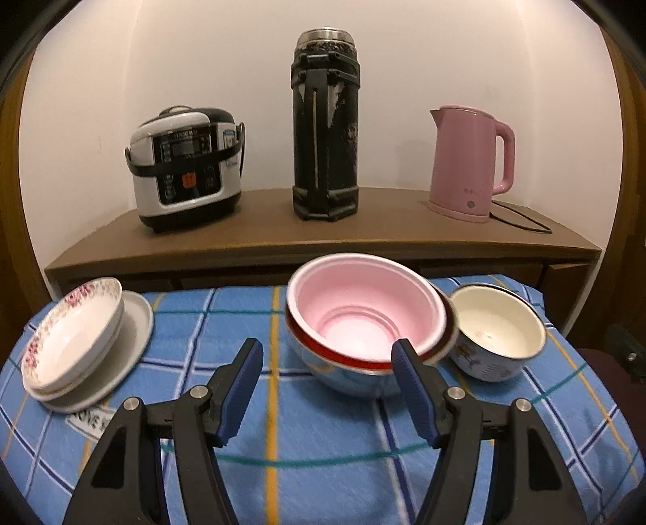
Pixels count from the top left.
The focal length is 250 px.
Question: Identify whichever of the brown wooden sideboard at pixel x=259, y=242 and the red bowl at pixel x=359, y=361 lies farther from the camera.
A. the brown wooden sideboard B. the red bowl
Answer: A.

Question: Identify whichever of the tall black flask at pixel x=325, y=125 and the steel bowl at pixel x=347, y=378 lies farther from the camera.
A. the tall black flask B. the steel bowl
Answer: A.

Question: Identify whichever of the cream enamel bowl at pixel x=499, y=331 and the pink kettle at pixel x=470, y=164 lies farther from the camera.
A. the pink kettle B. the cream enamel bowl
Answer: A.

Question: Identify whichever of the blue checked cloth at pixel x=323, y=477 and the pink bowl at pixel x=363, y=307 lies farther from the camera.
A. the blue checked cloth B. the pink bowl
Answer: B.

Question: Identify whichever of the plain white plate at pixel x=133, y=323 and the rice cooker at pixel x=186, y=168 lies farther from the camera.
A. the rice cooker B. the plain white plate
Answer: A.

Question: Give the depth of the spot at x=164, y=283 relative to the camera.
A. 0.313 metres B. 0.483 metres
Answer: A.

